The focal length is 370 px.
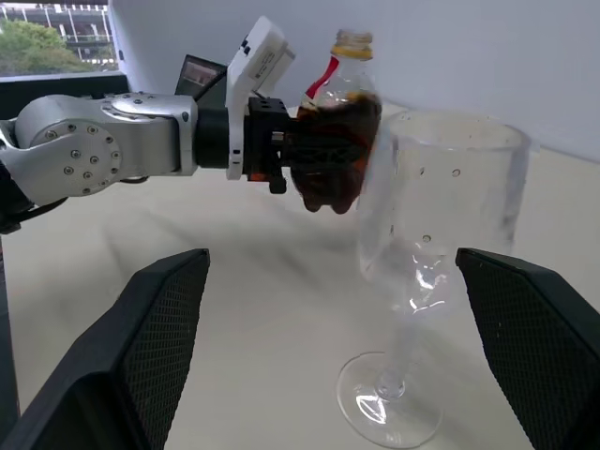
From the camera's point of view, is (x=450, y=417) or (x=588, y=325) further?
(x=450, y=417)

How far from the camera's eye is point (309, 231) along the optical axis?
14.25 inches

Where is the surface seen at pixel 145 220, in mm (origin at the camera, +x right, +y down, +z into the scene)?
(-151, -3, 385)

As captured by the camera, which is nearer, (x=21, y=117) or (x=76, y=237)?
(x=21, y=117)

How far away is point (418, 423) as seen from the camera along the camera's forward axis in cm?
21.0

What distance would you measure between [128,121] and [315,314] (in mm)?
190

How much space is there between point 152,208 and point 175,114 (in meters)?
0.17

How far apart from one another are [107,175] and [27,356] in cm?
13.0

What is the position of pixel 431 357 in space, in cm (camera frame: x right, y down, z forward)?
(9.1, 8.8, 24.2)

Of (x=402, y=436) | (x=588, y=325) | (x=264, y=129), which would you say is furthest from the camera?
(x=264, y=129)

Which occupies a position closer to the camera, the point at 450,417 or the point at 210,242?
the point at 450,417

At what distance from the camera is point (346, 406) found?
21.7 centimetres

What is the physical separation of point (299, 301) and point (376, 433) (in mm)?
107

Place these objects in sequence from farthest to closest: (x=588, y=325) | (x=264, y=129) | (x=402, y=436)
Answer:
(x=264, y=129) > (x=402, y=436) > (x=588, y=325)

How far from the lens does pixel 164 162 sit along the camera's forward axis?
28.4 cm

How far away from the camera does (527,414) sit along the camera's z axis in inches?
2.87

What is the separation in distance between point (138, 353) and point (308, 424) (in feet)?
0.58

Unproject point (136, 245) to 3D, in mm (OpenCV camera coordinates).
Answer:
(-143, 20, 344)

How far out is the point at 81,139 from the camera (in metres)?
0.24

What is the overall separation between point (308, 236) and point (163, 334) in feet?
0.94

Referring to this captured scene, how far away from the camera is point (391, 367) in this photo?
0.783 feet

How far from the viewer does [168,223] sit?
1.240 feet

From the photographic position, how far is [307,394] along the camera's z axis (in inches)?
8.77
